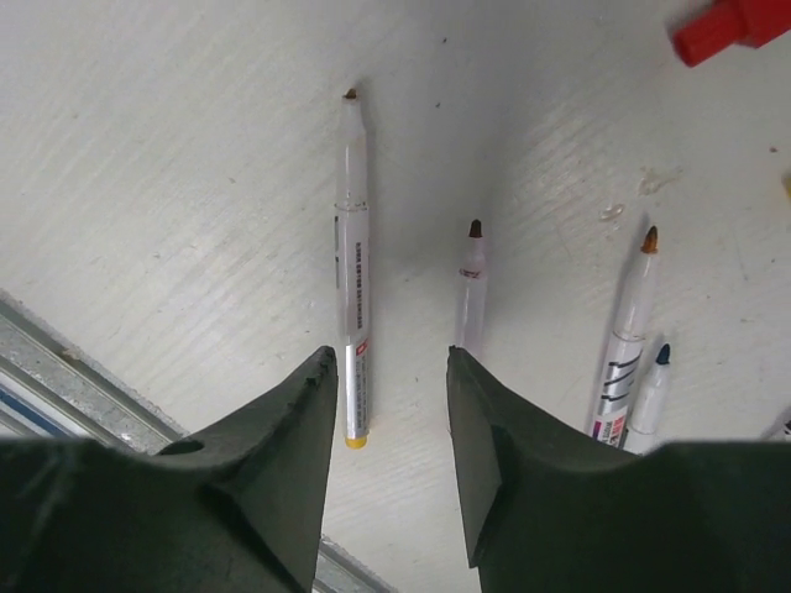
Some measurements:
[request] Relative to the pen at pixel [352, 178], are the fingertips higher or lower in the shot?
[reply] Lower
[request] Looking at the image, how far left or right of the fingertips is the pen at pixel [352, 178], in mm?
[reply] Left: 11 mm
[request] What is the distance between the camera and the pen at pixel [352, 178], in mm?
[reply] 138 mm
